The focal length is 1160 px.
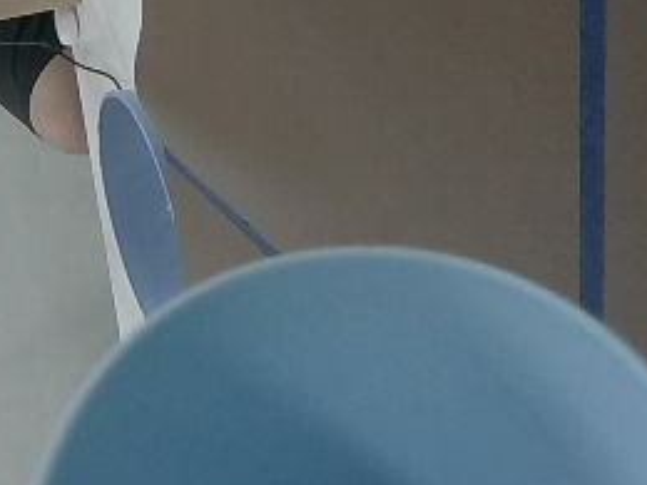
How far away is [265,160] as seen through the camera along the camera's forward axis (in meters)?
0.538

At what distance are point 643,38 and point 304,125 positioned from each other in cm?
22.2

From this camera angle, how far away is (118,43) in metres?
1.126

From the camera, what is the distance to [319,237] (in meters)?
0.504

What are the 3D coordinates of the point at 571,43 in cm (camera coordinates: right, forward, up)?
(6.5, 30.3, 5.2)

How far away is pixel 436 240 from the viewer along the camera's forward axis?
404mm

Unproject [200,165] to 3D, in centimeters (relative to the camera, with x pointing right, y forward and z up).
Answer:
(-6.8, 63.6, 4.3)

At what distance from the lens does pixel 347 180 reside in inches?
18.02

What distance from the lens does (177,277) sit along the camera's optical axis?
2.901ft

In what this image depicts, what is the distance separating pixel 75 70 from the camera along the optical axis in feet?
4.456

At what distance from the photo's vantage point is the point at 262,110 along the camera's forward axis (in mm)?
523

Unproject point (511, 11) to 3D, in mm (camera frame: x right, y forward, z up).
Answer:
(53, 323, 65)

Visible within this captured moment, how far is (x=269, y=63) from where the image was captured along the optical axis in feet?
1.632
